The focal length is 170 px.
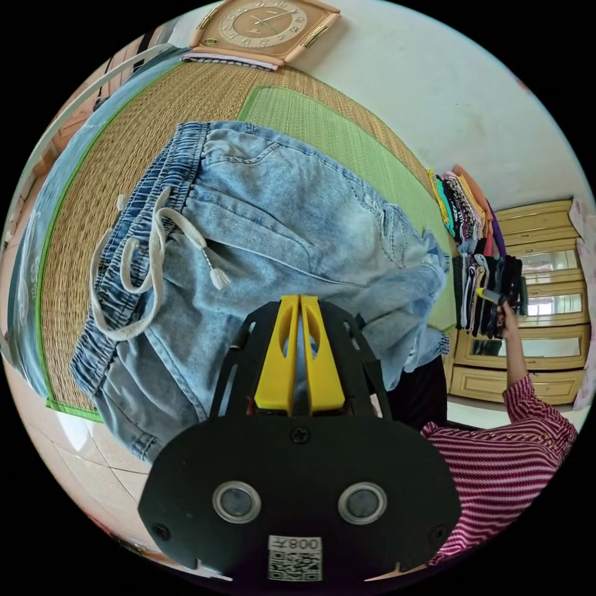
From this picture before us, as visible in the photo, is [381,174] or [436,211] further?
[436,211]

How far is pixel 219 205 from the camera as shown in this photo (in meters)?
0.151

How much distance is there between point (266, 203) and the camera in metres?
0.182

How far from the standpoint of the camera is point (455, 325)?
67.2 centimetres

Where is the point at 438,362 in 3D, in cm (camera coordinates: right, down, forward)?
(43.0, 18.4, 42.3)

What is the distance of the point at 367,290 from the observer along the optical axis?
0.244 m

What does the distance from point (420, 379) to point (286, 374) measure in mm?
484

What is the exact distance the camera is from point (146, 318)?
0.112 m

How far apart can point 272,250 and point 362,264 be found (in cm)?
15.8

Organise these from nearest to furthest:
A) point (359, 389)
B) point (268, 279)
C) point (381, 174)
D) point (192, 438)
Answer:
point (192, 438)
point (359, 389)
point (268, 279)
point (381, 174)

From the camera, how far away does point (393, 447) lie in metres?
0.040

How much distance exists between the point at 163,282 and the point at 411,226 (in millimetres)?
568

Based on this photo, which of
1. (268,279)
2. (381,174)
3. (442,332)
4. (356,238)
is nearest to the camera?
(268,279)

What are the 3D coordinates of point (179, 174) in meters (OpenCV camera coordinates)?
(-0.133, -0.141, 0.131)

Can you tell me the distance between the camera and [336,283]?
0.722ft

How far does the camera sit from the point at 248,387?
0.216 feet

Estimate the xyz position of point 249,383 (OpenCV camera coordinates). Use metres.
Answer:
(-0.021, 0.034, 0.067)

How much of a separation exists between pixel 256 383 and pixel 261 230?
15.6cm

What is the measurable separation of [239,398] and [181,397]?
10.5 cm

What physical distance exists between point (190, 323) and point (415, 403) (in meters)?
0.506

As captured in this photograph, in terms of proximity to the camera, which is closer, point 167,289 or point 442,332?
point 167,289

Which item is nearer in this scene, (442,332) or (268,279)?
(268,279)

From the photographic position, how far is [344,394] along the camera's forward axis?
0.064 metres
